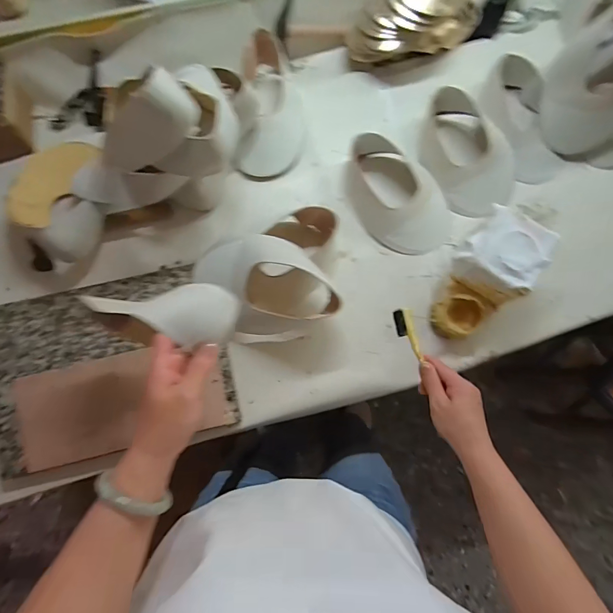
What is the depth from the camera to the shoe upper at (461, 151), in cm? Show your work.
Opposite edges: (435, 92), (505, 205)
Actual size across the view ≈ 24.8 cm
Apparent size = √((505 − 435)² + (205 − 92)²) = 133 px
Focal length ≈ 380 px
Depth = focal length × actual size / apparent size = 380 × 24.8 / 133 = 70.9 cm
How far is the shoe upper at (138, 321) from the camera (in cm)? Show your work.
Opposite edges: (100, 319), (239, 303)
Actual size across the view ≈ 14.6 cm
Apparent size = √((239 − 100)² + (319 − 303)²) = 140 px
Depth = focal length × actual size / apparent size = 380 × 14.6 / 140 = 39.6 cm
